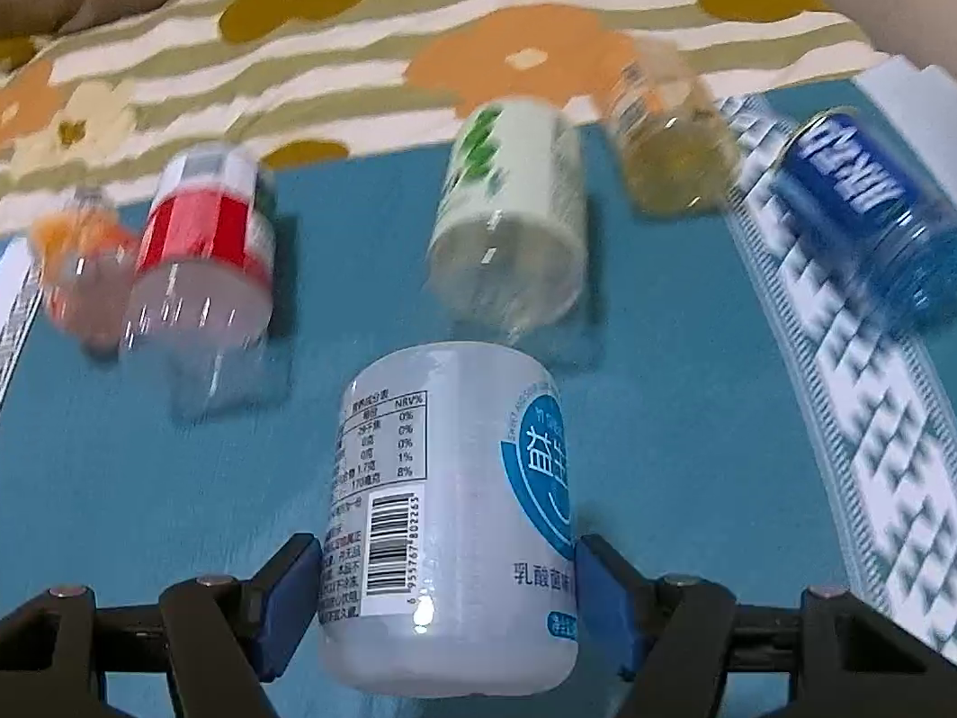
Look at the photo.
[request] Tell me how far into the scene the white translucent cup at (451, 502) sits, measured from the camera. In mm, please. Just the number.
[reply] 128
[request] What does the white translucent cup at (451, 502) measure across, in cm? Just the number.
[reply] 5
